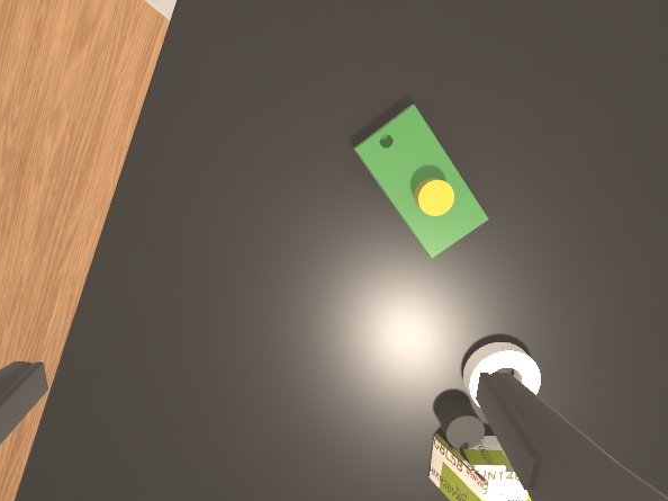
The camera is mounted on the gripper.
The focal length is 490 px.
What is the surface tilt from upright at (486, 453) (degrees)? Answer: approximately 0 degrees
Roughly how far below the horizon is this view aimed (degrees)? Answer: approximately 76 degrees
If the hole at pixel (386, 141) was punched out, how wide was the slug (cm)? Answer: approximately 1.1 centimetres
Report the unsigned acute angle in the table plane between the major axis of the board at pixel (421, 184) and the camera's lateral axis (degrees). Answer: approximately 54 degrees
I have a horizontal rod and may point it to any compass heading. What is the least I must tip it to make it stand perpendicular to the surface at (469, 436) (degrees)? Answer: approximately 90 degrees
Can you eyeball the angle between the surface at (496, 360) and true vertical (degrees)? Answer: approximately 89 degrees
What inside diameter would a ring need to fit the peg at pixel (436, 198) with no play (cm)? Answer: approximately 2.9 centimetres
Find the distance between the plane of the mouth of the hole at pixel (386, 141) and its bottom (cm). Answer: approximately 0.9 centimetres
